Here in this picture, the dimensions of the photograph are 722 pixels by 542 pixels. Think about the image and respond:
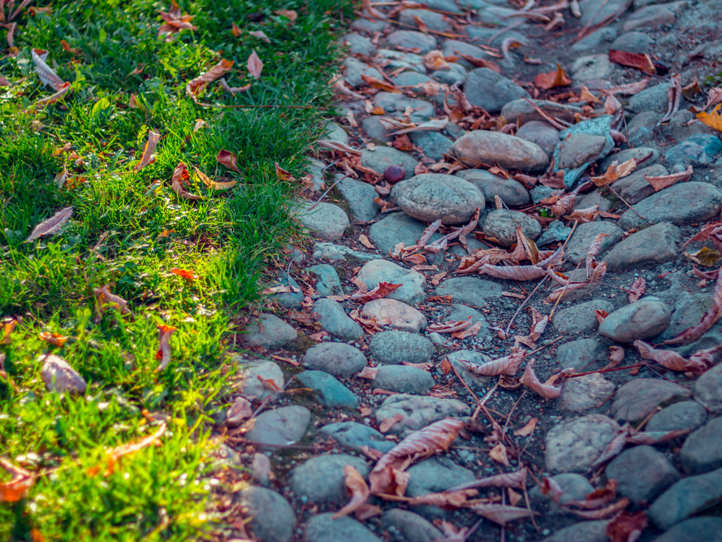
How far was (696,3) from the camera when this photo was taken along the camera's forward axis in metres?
4.01

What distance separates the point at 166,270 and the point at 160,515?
1044mm

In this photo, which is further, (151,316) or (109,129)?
(109,129)

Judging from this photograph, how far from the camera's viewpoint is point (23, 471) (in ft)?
4.88

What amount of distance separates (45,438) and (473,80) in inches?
131

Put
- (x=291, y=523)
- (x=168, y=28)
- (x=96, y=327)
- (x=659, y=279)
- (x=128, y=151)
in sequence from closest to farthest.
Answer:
(x=291, y=523) < (x=96, y=327) < (x=659, y=279) < (x=128, y=151) < (x=168, y=28)

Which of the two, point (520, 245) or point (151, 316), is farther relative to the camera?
point (520, 245)

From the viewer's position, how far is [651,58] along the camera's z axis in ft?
12.5

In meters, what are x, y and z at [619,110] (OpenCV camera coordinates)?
(1.61, -1.00, 3.28)

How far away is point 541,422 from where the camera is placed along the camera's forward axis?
1910 millimetres

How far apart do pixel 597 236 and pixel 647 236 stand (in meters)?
0.22

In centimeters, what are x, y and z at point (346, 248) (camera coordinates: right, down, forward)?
(-7, -12, 270)

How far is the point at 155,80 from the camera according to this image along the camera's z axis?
3.04 m

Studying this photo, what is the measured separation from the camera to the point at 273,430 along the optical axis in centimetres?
173

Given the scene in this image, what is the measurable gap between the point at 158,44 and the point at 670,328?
3.16 meters

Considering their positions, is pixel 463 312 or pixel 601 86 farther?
pixel 601 86

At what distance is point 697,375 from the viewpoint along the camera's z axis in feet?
5.97

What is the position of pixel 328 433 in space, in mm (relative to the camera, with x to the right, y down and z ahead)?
(-108, 542, 1767)

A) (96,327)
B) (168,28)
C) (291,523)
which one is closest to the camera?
(291,523)

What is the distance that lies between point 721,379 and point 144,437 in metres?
1.80

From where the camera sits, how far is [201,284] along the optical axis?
2.15 m

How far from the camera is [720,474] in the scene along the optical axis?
4.70 ft

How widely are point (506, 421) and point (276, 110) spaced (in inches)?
82.2
